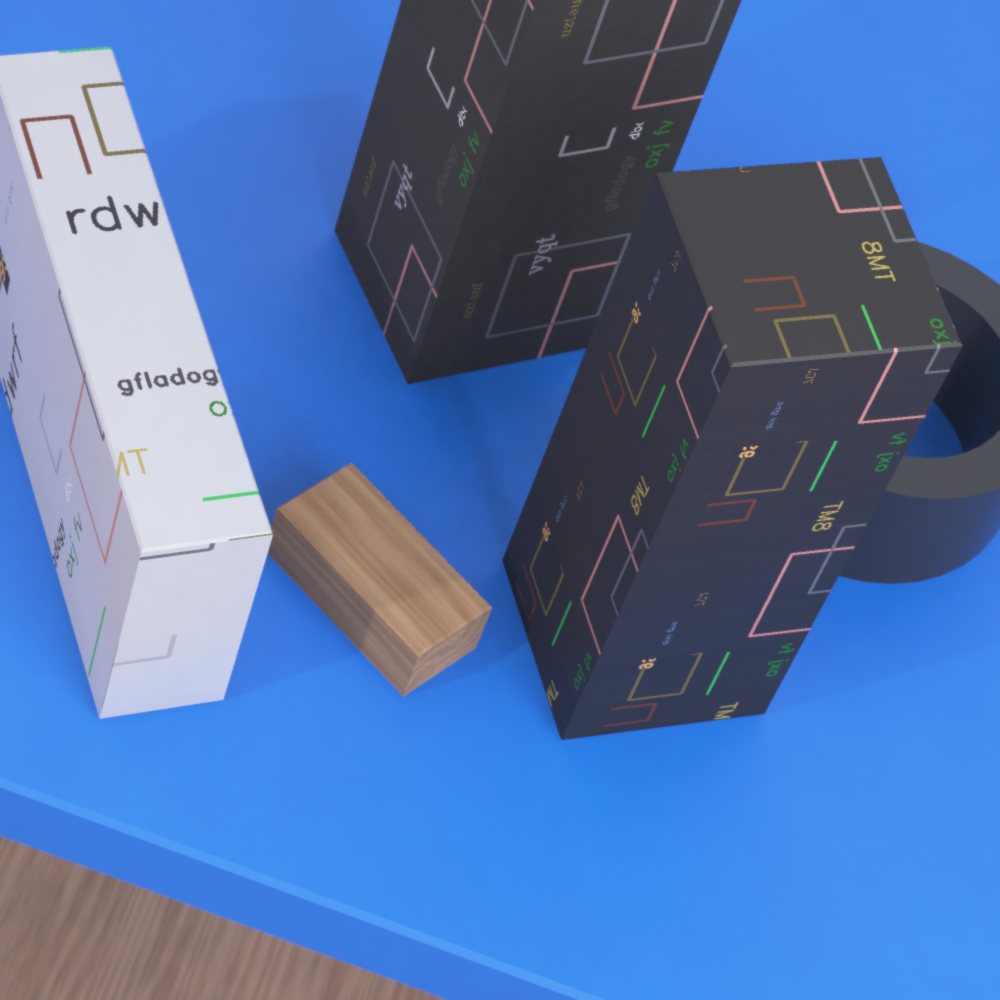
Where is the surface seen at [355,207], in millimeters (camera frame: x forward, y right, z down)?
(1130, -47, -96)

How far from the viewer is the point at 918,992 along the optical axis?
103.0 cm

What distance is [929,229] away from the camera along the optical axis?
1214 mm

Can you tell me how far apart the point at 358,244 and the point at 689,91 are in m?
0.142

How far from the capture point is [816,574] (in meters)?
1.010

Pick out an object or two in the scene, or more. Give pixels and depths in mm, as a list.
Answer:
- block (377, 578): 1043 mm

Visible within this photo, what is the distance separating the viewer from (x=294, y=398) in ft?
3.632

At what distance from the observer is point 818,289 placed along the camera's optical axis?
926 millimetres

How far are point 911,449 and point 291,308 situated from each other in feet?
0.697

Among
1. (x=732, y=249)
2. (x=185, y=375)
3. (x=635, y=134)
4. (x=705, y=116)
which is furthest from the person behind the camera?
(x=705, y=116)

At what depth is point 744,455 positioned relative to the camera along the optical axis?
94.3 cm

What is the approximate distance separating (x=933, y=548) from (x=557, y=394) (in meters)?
0.133

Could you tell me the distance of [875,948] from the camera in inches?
40.76

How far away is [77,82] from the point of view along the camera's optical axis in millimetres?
1045

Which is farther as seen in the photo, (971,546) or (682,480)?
(971,546)

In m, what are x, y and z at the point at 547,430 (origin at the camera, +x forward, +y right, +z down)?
(1.123, 0.015, -0.023)

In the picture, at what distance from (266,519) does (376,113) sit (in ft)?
0.610

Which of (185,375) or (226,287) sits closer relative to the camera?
(185,375)
